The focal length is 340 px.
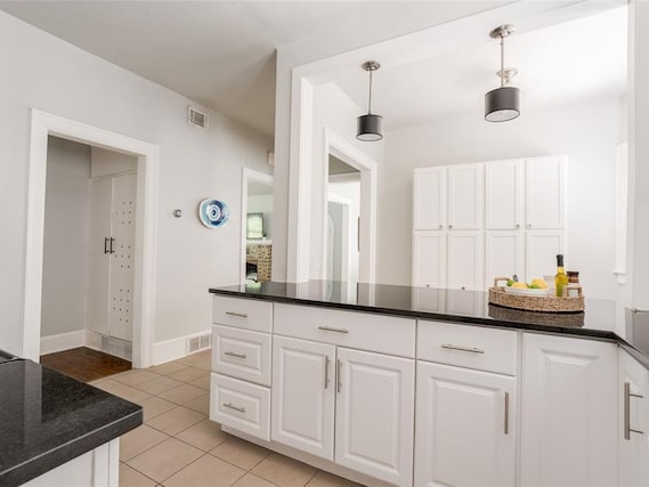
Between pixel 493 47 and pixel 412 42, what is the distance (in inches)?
34.0

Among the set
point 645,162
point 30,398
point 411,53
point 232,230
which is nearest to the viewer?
point 30,398

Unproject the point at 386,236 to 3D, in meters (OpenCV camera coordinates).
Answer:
(0.78, -0.09, 4.45)

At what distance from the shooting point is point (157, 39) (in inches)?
100

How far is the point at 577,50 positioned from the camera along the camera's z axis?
8.93 ft

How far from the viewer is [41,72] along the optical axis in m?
2.40

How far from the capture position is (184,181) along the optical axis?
351 centimetres

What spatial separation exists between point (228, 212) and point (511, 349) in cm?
337

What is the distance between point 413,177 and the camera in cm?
422

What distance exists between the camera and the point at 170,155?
11.0 ft

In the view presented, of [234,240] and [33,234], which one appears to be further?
[234,240]

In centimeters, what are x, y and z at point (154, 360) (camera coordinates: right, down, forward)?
(-163, 112, 321)

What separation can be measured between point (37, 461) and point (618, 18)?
3528mm

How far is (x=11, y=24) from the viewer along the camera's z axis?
2243mm

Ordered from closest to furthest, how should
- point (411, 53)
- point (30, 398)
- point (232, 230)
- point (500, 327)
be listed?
1. point (30, 398)
2. point (500, 327)
3. point (411, 53)
4. point (232, 230)

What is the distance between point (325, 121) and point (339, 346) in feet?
7.15

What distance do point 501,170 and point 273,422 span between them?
10.4 feet

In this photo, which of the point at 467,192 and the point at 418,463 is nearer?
the point at 418,463

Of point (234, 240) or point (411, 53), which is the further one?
point (234, 240)

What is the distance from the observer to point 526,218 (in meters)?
3.42

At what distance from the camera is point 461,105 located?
370 cm

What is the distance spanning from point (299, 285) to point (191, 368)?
1638 millimetres

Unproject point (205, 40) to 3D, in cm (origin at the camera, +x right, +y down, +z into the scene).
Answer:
(-90, -154, 257)
